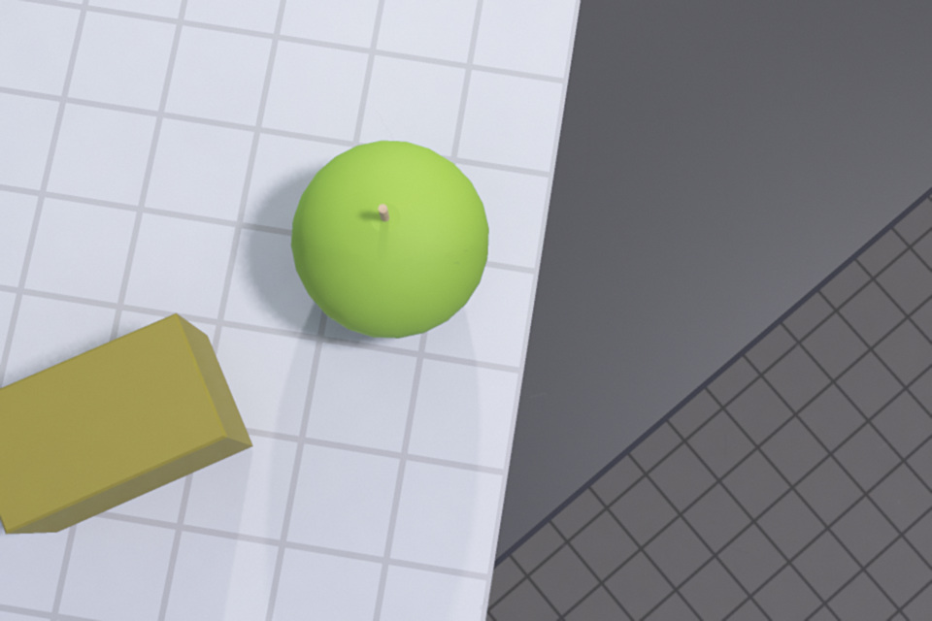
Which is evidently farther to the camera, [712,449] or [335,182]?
[712,449]

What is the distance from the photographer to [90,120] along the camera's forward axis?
1.332ft

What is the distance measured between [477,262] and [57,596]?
0.553ft

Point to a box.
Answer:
(114, 426)

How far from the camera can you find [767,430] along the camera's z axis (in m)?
1.245

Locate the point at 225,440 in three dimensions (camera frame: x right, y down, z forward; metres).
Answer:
(-0.069, 0.037, 0.348)

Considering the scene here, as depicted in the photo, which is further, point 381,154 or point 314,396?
point 314,396

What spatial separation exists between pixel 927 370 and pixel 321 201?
1.048 m

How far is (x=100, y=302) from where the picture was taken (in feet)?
1.298

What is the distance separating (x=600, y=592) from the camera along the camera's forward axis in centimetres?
121.7

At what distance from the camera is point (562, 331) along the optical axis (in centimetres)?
39.5

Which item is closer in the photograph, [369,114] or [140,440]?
[140,440]

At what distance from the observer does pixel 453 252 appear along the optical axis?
34.9 centimetres

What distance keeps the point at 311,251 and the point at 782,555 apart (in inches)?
38.64

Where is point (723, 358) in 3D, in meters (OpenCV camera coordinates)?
(0.084, 0.016, 0.393)

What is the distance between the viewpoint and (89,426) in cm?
34.4

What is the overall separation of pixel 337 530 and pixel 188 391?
0.071 metres

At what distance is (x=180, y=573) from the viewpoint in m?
0.381
